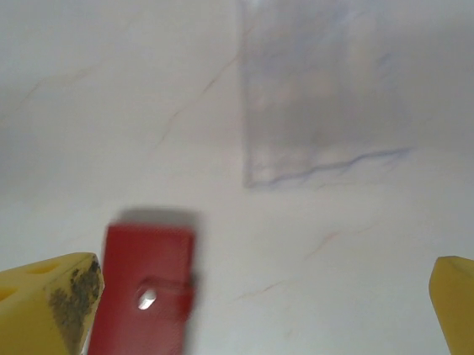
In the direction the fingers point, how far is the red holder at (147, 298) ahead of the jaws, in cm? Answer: 9.9 cm in the pointing direction.
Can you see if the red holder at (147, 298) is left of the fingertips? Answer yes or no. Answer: Yes.
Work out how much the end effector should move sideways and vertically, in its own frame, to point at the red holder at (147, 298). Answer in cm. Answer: Shift 8.6 cm to the left and 13.2 cm down.
